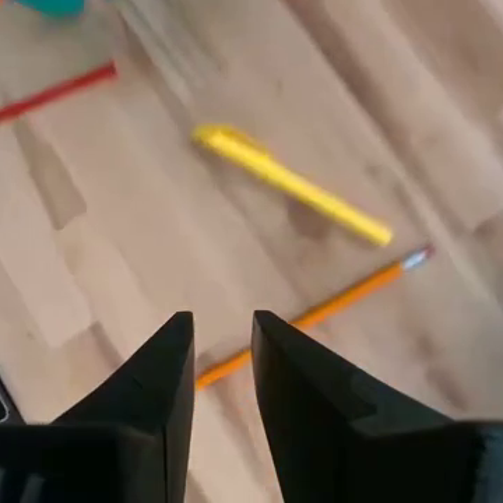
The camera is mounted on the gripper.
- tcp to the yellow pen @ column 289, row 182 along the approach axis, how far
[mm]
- 179 mm from the fingertips.
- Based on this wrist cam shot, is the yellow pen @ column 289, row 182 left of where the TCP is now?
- no
